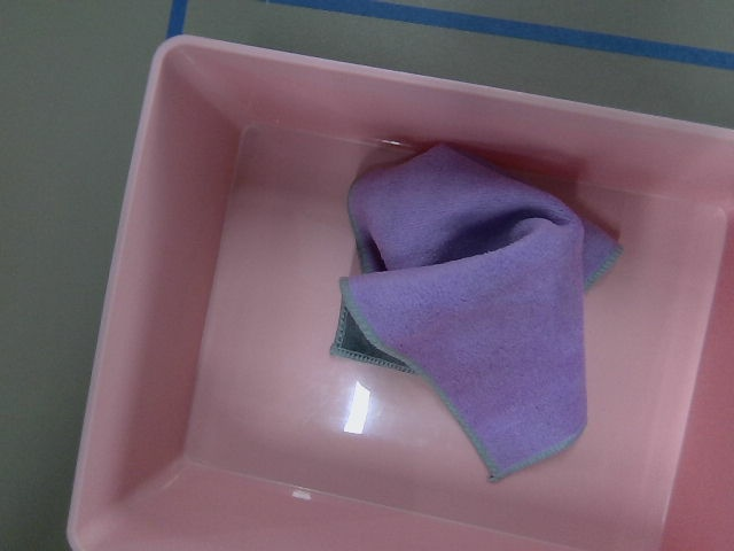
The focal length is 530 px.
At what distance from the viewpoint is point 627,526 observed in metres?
0.321

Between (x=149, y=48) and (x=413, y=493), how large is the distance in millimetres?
329

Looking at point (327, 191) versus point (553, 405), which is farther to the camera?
point (327, 191)

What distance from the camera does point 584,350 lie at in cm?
29.2

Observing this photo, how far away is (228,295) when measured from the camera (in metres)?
0.336

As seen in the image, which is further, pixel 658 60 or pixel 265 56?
pixel 658 60

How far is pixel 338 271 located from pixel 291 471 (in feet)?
0.425

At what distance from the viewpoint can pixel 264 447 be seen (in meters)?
0.336

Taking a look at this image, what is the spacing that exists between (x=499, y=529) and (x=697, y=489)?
115 mm

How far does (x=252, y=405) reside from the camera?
33.6cm

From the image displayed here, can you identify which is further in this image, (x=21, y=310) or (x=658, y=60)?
(x=21, y=310)

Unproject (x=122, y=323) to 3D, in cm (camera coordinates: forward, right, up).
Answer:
(25.1, -11.6, -2.3)

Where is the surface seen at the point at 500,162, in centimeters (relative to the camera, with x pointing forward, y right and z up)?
(31.9, 8.0, 6.7)

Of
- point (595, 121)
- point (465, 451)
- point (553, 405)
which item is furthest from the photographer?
point (465, 451)

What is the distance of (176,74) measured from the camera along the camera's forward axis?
24.8 cm

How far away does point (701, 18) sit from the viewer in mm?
318

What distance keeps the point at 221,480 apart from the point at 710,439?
28.8 centimetres

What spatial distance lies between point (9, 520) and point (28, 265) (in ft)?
0.559

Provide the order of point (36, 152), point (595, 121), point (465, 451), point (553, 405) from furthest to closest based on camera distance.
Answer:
point (36, 152) > point (465, 451) > point (553, 405) > point (595, 121)

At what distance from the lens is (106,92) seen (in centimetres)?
34.5

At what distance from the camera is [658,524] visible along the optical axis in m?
0.320

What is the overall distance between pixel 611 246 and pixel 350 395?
17.8cm

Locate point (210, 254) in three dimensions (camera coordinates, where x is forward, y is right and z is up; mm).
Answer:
(327, -97, 12)
